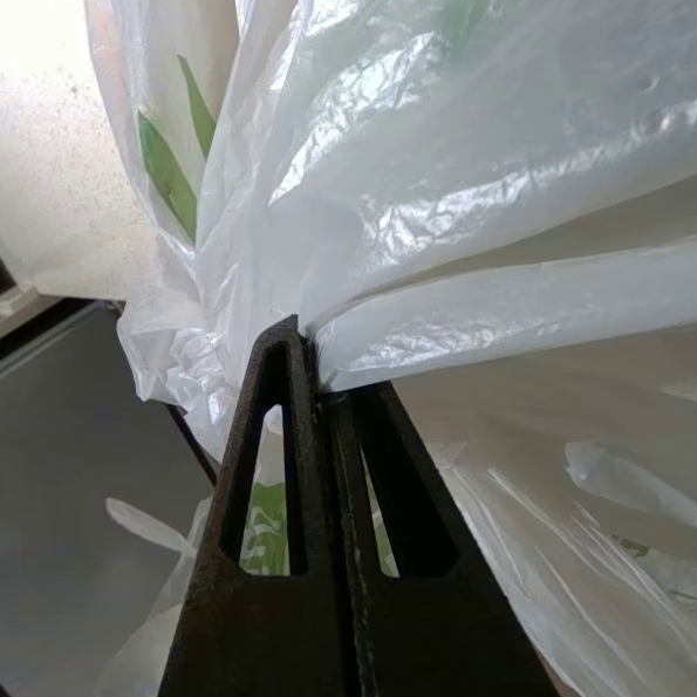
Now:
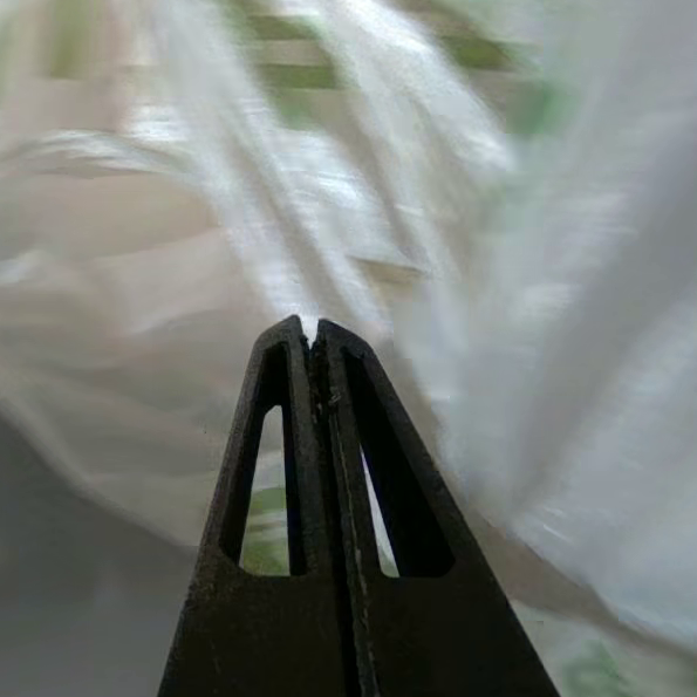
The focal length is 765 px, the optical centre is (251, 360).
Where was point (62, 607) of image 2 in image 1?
[66, 582]
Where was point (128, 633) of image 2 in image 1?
[133, 601]
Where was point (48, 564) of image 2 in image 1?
[48, 542]
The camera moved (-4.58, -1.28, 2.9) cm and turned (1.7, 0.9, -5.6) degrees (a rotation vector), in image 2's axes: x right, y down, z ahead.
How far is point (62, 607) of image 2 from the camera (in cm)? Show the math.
Match in image 1: (66, 582)
Lens distortion: small
With the camera's turn undone = (66, 582) rotated by (-1.7, -0.9, 5.6) degrees = (29, 588)
Parallax in x = 29 − 62 = -33 px
Pixels from centre = 29 − 251 = -222 px
Depth = (focal length × move right − pixels from centre × move ahead) ÷ parallax = (765 × (-4.58) − (-222) × 2.9) ÷ (-33) = (-3503.7 − (-643.8)) ÷ (-33) = -2859.9 ÷ (-33) = 86.7 cm
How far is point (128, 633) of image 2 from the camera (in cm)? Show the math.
Match in image 1: (133, 601)
Lens distortion: small
With the camera's turn undone = (133, 601) rotated by (-1.7, -0.9, 5.6) degrees = (95, 613)
Parallax in x = 95 − 128 = -33 px
Pixels from centre = 95 − 251 = -156 px
Depth = (focal length × move right − pixels from centre × move ahead) ÷ parallax = (765 × (-4.58) − (-156) × 2.9) ÷ (-33) = (-3503.7 − (-452.4)) ÷ (-33) = -3051.3 ÷ (-33) = 92.5 cm
